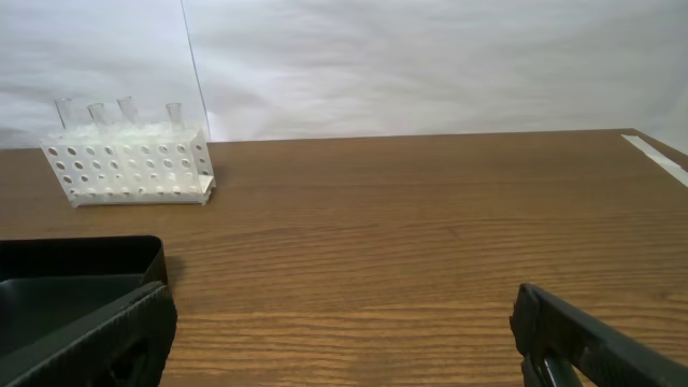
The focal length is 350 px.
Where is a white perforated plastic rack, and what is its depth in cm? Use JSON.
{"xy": [123, 162], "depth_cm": 42.7}
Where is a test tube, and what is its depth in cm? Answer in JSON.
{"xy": [125, 102], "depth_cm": 55.8}
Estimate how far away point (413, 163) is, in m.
0.540
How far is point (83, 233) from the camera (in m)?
0.405
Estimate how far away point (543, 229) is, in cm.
39.9
